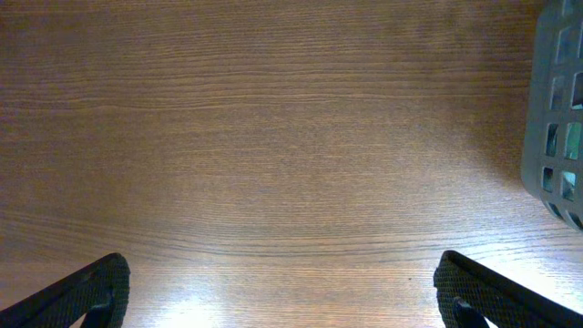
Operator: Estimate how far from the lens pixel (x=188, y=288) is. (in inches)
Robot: approximately 13.3 in
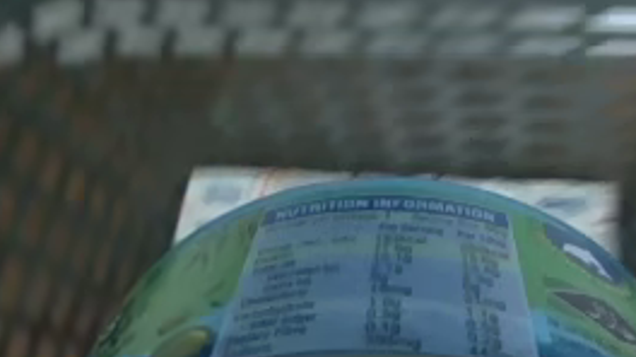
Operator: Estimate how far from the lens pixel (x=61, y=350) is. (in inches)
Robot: approximately 19.2 in
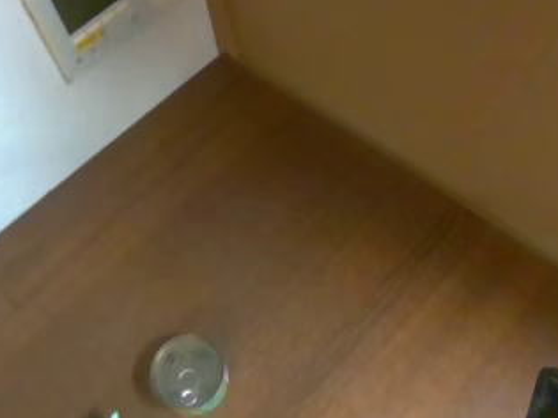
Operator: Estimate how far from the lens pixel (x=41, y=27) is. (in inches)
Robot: approximately 22.6 in
